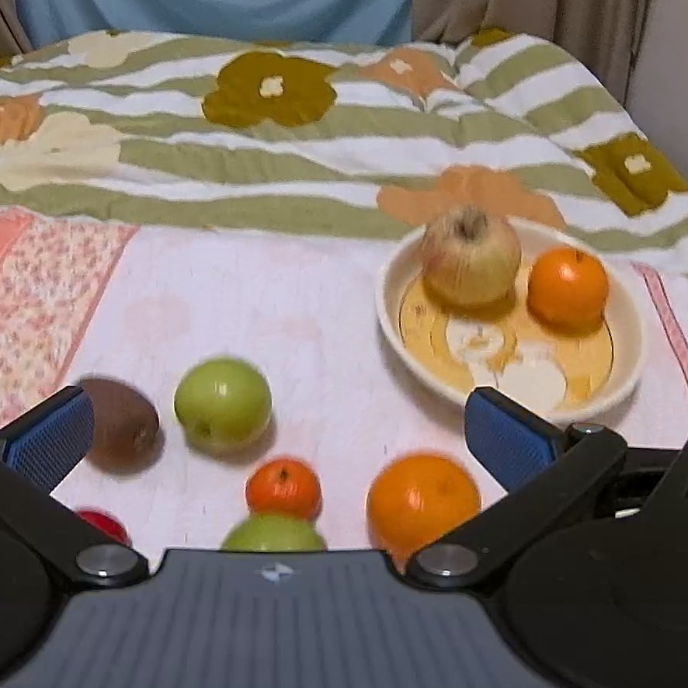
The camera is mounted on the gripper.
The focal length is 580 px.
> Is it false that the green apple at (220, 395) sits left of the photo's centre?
no
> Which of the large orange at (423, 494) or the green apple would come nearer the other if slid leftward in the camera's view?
the large orange
